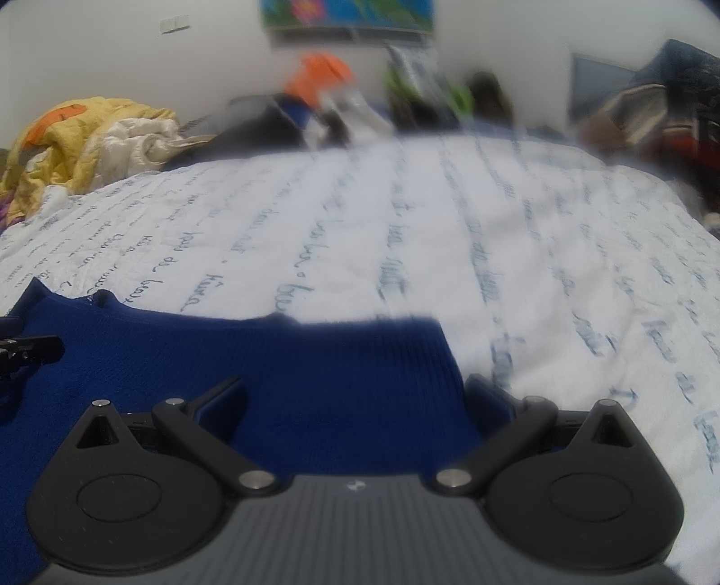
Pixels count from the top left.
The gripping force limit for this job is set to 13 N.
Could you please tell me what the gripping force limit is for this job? 13 N
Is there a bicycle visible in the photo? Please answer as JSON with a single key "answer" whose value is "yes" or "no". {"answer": "no"}
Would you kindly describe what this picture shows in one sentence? A gripper is positioned over a dark blue ribbed cloth on a bed with a white cover printed with handwriting-like text, with a yellow blanket and other assorted items piled at the far side near a white wall.
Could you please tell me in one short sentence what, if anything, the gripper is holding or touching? The gripper appears to be touching a dark blue ribbed fabric item.
Which is farther from the spot the photo was taken from, the spot at (374, 158) or the white bedspread at (450, 225)? The spot at (374, 158) is farther.
